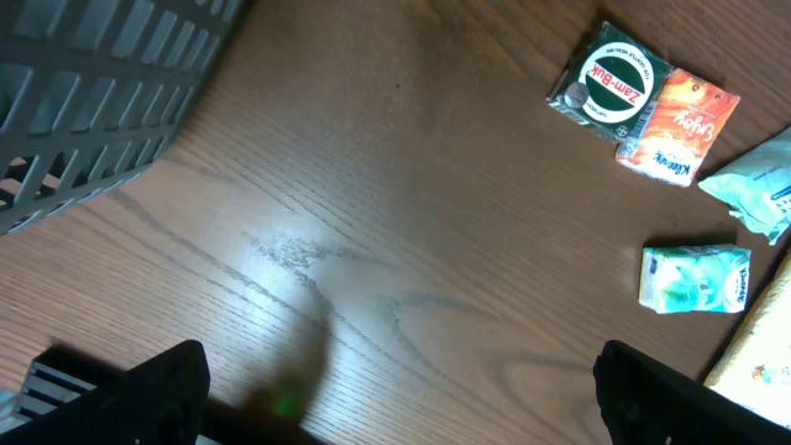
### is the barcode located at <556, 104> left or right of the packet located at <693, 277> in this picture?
Left.

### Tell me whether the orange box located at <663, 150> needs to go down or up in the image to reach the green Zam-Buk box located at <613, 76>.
Up.

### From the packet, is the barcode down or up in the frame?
Up.

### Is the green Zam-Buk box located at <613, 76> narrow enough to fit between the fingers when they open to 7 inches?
Yep.

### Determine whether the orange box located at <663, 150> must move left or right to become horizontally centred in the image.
Left.

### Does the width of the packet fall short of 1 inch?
Nope.

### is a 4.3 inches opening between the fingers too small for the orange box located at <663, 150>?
Nope.

